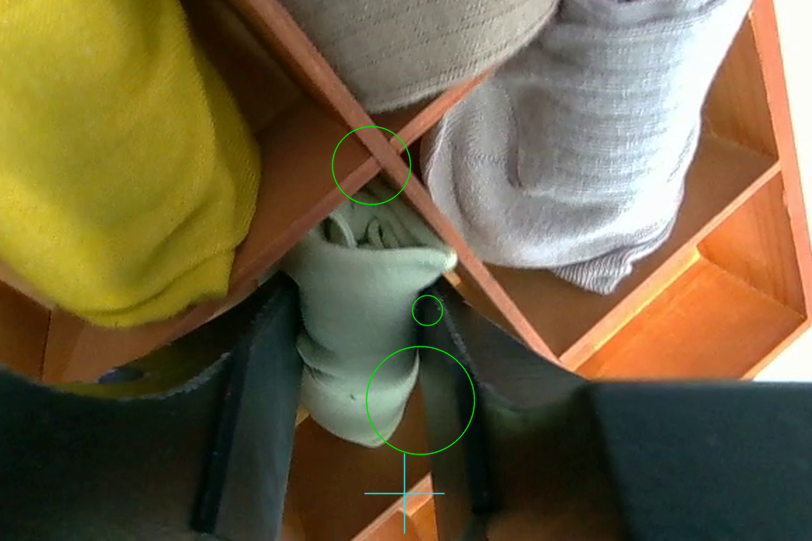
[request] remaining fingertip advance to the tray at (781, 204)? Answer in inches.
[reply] 0.9
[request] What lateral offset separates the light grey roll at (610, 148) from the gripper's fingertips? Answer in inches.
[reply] 2.0 to the right
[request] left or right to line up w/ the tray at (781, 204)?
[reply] right
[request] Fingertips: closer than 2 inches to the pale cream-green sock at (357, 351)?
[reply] Yes.
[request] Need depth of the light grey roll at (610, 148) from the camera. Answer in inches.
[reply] 4.4
